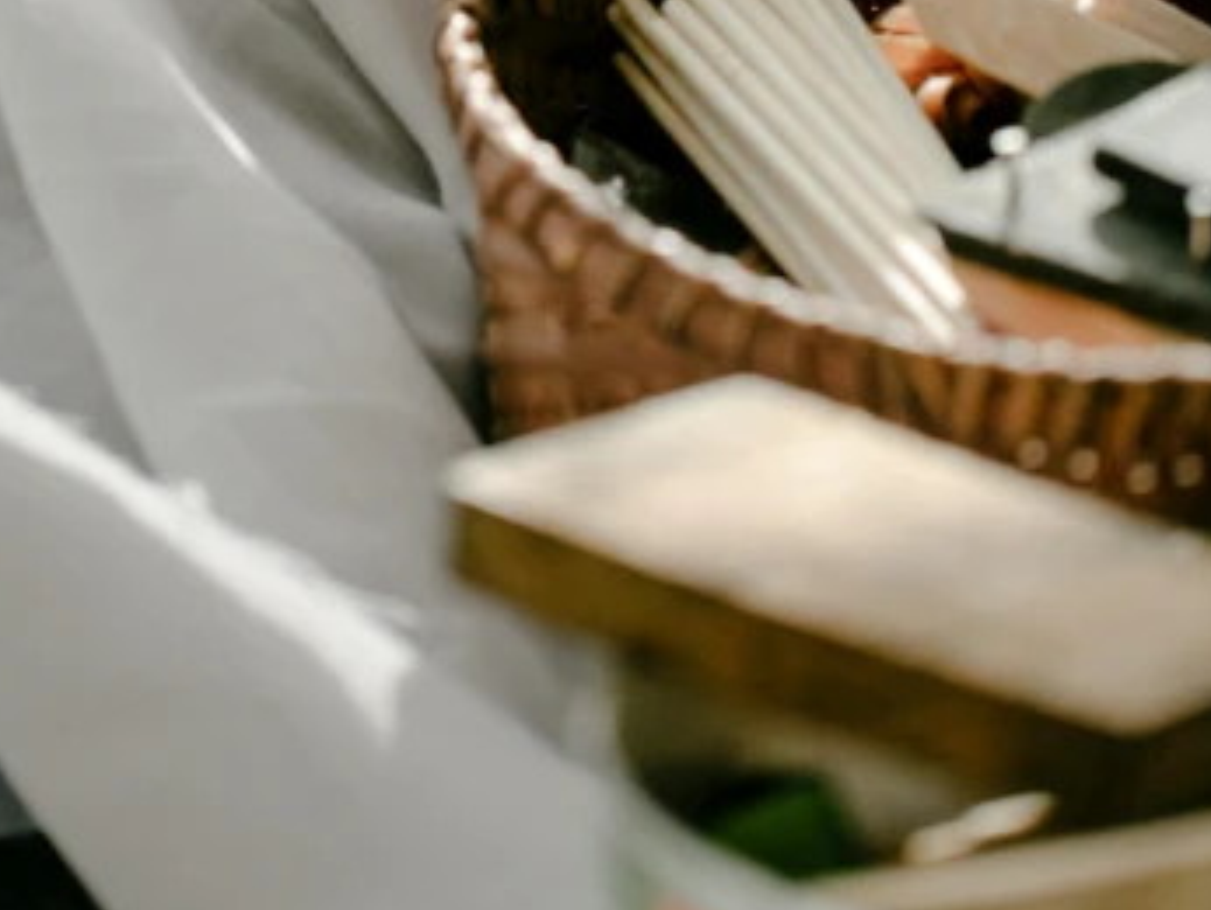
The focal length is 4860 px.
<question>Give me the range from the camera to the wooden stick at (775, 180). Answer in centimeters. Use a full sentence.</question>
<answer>The distance from the camera to the wooden stick at (775, 180) is 98.8 centimeters.</answer>
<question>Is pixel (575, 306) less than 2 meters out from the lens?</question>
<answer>Yes.</answer>
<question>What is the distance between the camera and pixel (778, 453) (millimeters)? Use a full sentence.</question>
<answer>In camera coordinates, pixel (778, 453) has a depth of 810 millimeters.</answer>
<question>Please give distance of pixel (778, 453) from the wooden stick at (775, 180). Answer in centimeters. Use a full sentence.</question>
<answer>A straight line from pixel (778, 453) to the wooden stick at (775, 180) would be 18.2 centimeters long.</answer>
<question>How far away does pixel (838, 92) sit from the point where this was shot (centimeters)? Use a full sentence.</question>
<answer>Along the camera's viewing axis, pixel (838, 92) is 101.0 centimeters out.</answer>
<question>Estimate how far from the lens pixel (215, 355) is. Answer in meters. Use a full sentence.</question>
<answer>The distance between the lens and pixel (215, 355) is 0.962 meters.</answer>
